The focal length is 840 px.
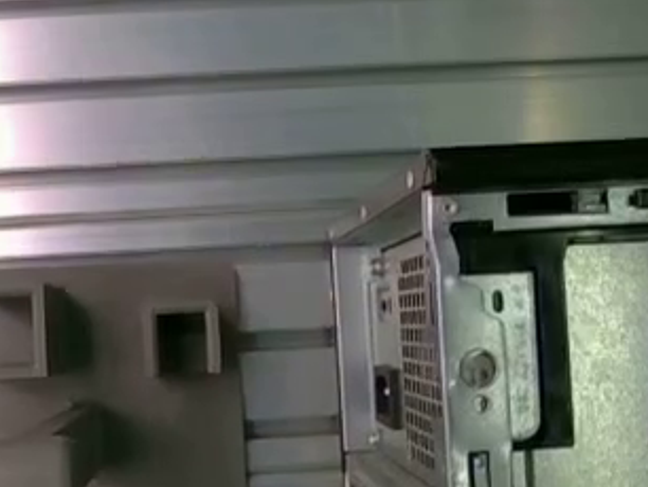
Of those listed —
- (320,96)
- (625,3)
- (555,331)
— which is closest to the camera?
(555,331)

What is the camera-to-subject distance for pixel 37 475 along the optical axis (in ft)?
0.725

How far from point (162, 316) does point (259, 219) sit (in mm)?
70

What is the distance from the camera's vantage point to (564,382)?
0.731ft

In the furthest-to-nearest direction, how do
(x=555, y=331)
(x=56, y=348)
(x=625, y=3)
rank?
(x=625, y=3) > (x=56, y=348) > (x=555, y=331)

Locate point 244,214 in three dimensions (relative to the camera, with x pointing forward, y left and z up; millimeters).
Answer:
(383, 37, 13)

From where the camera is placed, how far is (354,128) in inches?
15.55

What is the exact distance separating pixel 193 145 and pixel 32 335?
0.369 ft

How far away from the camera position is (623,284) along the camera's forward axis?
0.237 metres

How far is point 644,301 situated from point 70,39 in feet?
0.887

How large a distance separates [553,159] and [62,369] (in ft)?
0.742

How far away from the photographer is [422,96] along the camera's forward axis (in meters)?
0.402

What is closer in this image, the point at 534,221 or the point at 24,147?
the point at 534,221

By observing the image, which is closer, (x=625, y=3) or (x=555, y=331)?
(x=555, y=331)

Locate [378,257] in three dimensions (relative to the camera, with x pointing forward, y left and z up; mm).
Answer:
(350, -21, -6)

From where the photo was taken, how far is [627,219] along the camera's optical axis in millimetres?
230

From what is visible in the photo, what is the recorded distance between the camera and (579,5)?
0.418m

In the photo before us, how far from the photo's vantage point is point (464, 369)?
0.709ft

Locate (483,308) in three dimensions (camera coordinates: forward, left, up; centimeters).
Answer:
(21.8, -4.0, -1.7)

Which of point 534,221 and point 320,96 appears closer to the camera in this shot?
point 534,221

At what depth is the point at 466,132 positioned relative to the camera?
1.323 ft

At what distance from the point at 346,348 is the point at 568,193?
0.546 ft

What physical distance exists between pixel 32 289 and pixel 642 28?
1.004ft
